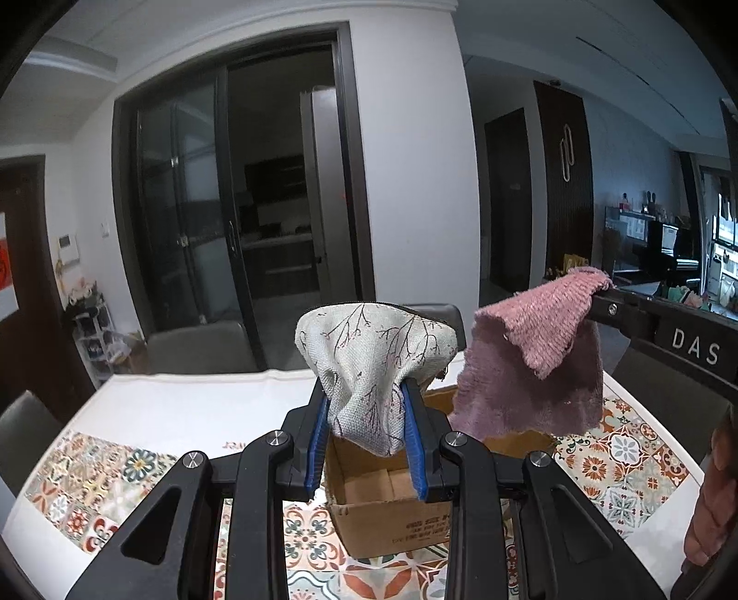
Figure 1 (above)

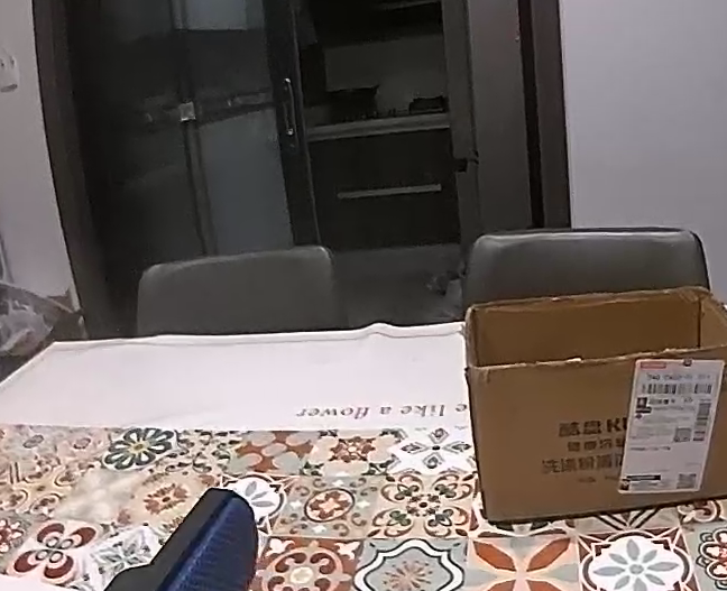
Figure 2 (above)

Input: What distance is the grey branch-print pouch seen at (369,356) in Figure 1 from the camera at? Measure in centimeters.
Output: Around 10.6 cm
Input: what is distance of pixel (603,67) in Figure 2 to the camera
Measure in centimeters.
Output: Around 154.9 cm
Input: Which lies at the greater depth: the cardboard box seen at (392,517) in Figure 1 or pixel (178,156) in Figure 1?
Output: Pixel (178,156) in Figure 1
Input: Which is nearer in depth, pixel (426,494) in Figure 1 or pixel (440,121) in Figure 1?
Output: Pixel (426,494) in Figure 1
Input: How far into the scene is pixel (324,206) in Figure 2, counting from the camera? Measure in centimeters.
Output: Around 383.7 cm
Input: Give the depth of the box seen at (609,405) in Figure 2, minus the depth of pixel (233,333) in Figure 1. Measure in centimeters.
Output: -19.9 cm
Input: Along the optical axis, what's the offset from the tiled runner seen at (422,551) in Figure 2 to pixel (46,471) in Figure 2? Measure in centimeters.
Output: Around 21.2 cm
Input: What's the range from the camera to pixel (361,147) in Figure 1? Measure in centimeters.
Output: Around 118.1 cm
